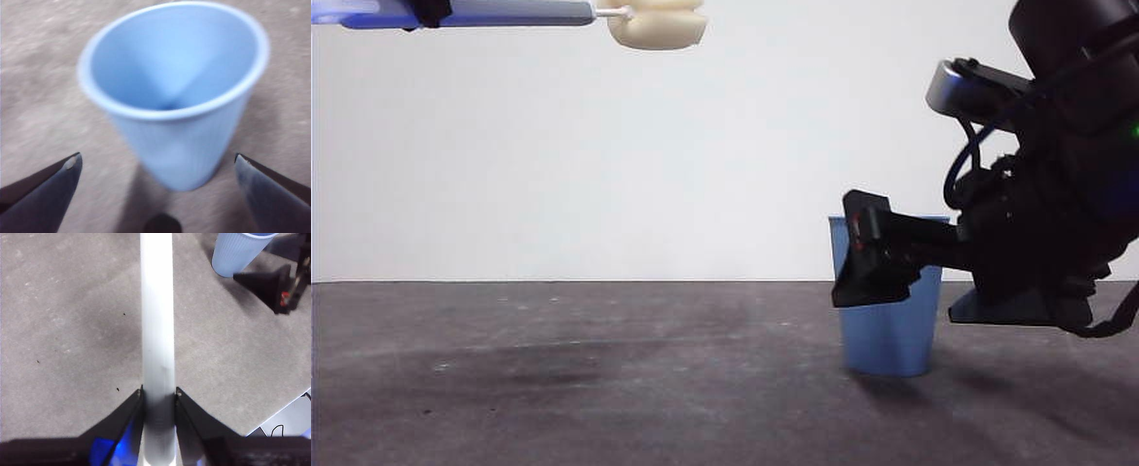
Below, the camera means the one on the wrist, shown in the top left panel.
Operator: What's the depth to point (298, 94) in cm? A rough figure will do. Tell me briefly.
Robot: 21 cm from the camera.
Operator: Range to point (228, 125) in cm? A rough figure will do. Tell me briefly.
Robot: Maybe 10 cm.
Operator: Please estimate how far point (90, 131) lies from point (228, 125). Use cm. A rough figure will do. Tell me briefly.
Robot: It comes to 15 cm.
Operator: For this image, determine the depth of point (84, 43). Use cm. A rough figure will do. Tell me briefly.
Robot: Approximately 32 cm.
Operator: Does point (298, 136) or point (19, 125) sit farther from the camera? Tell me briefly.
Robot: Point (19, 125) is the more distant one.
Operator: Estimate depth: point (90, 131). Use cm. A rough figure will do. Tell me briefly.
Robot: It's 21 cm away.
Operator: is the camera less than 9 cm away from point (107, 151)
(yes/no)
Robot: No
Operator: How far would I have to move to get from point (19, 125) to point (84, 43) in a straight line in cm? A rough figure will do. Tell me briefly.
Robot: Looks like 15 cm.
